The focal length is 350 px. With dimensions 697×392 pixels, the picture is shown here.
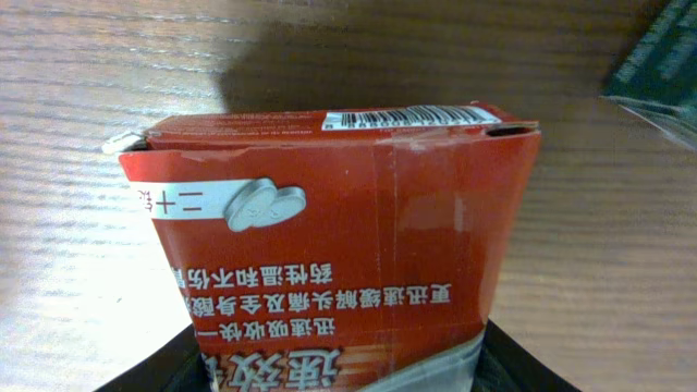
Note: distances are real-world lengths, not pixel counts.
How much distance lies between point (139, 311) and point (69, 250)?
1.16 inches

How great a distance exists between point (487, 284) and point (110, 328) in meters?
0.126

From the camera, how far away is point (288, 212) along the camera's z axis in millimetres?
60

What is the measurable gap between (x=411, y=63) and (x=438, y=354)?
0.227ft

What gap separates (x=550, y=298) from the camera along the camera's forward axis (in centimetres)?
12.0

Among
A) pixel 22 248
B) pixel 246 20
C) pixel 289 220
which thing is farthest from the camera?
pixel 22 248

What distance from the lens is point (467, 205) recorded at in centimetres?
6.0

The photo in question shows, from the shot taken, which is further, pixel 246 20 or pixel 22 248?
pixel 22 248

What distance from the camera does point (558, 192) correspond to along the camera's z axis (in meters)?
0.105

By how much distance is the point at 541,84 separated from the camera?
93 mm

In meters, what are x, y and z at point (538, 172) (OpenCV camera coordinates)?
(0.056, -0.006, 0.102)

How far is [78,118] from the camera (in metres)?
0.095

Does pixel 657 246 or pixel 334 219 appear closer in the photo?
pixel 334 219

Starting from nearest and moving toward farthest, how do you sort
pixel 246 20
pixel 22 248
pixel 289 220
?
pixel 289 220
pixel 246 20
pixel 22 248

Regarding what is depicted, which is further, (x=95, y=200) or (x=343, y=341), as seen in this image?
(x=95, y=200)

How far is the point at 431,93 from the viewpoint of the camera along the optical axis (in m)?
0.094

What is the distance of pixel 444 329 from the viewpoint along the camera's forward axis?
70mm

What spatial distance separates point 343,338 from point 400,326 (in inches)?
0.45

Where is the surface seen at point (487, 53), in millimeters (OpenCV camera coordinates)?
(36, -36, 90)

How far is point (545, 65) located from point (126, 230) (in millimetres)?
129

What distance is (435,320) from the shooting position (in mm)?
70

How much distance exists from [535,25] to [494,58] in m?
0.012

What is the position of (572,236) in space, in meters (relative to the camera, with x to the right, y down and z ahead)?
(0.072, 0.013, 0.111)
